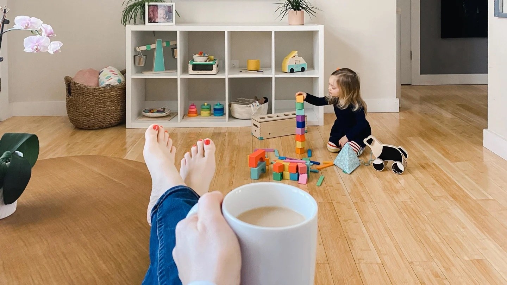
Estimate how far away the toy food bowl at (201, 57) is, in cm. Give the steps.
Endpoints: (192, 56), (208, 56)
Physical size ≈ 11.0 cm
Size in the image = 208 - 192 = 16 px
Focal length ≈ 480 px
Depth = focal length · physical size / size in the image = 480 · 11.0 / 16 = 330.0 cm
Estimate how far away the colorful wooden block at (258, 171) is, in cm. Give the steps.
Endpoints: (258, 161), (258, 179)
Physical size ≈ 8.3 cm
Size in the image = 179 - 161 = 18 px
Depth = focal length · physical size / size in the image = 480 · 8.3 / 18 = 221.3 cm
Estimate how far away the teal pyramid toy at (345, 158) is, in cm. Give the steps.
Endpoints: (334, 164), (352, 148)
Physical size ≈ 12.1 cm
Size in the image = √((352 - 334)² + (164 - 148)²) = 24 px
Depth = focal length · physical size / size in the image = 480 · 12.1 / 24 = 242.0 cm
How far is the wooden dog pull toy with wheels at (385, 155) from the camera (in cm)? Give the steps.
Endpoints: (363, 141), (408, 157)
Physical size ≈ 23.2 cm
Size in the image = √((408 - 363)² + (157 - 141)²) = 48 px
Depth = focal length · physical size / size in the image = 480 · 23.2 / 48 = 232.0 cm
